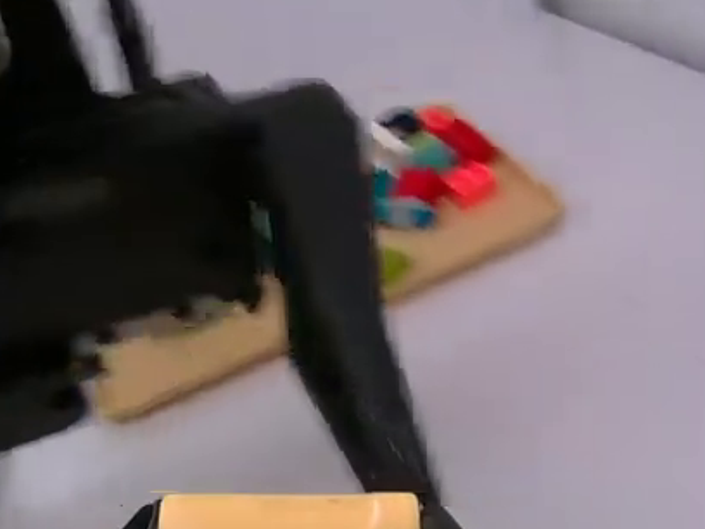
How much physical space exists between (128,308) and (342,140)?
0.193ft

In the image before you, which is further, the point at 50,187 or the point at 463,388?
the point at 463,388

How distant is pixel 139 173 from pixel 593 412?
30.3 centimetres

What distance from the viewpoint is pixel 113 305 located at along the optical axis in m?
0.140

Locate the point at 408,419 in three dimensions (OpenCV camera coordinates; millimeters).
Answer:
(8, 23, 101)

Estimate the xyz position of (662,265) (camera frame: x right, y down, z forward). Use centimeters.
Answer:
(18.8, 0.1, 43.0)

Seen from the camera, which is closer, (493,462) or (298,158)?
(298,158)

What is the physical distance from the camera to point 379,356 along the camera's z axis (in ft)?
0.345

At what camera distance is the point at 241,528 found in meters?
0.079

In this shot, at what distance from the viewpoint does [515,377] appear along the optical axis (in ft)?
1.300

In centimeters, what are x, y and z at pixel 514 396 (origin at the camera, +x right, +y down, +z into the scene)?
(9.0, 7.4, 38.6)

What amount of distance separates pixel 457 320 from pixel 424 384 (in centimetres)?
5.7

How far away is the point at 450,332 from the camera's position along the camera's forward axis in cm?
44.6

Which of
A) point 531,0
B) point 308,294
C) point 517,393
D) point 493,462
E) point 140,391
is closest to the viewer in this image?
point 308,294

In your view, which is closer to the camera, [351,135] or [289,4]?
[351,135]

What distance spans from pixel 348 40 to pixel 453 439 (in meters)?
0.564

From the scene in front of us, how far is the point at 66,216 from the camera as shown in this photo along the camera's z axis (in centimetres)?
12.3

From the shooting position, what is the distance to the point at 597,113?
603 mm

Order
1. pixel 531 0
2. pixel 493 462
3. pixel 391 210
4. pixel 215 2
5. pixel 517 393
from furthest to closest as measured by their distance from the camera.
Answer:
pixel 531 0 > pixel 215 2 > pixel 391 210 > pixel 517 393 > pixel 493 462

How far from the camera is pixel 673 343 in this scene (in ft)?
1.244

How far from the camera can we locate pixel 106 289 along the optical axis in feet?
0.450

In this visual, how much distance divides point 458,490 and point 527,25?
0.628 m

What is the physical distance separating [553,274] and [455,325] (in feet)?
0.240
